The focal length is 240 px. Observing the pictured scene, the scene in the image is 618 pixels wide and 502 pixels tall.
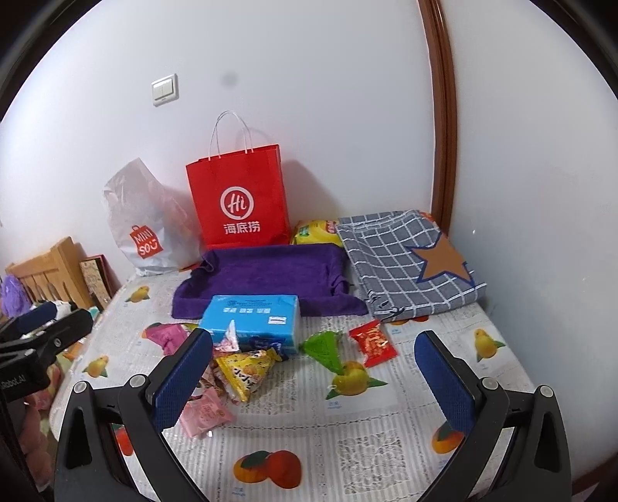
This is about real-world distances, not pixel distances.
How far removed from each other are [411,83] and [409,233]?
449 millimetres

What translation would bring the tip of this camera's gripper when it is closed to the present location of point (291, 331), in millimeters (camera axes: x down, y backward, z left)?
(61, -198, 34)

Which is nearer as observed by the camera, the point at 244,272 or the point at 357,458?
the point at 357,458

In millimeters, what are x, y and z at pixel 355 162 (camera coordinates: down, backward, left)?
(-283, -620, -117)

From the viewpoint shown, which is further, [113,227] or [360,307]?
[113,227]

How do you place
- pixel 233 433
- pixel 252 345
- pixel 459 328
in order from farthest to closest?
pixel 459 328 > pixel 252 345 > pixel 233 433

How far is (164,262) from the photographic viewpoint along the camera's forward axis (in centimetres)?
55.5

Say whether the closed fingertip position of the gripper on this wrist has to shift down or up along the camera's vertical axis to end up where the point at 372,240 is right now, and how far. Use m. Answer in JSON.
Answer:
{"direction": "up", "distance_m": 0.093}

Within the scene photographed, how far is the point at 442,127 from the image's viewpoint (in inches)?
20.84

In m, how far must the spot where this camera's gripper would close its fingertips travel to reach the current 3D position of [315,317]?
0.300

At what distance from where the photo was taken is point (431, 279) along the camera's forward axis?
0.452 metres

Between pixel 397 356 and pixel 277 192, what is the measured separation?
16.45 inches

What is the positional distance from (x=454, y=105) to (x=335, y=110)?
347mm

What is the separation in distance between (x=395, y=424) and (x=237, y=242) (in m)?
0.529

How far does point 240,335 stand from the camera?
331 mm

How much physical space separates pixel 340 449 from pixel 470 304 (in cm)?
37.2

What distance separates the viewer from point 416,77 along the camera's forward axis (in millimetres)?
482

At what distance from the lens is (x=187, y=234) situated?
1.872ft

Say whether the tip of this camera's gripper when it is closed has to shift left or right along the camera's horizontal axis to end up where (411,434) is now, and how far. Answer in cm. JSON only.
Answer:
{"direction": "right", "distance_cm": 12.1}

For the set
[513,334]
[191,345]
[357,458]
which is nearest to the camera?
[191,345]

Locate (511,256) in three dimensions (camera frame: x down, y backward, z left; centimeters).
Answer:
(-1.4, -40.5, -45.3)

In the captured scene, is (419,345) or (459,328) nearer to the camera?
(419,345)

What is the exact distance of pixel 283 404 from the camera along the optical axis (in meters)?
0.275

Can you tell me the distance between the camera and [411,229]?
1.870ft

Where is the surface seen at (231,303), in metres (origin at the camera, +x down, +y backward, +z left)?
(0.067, -0.375, 0.137)

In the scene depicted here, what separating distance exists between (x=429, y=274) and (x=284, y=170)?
0.458 m

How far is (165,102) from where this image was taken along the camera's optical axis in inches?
18.42
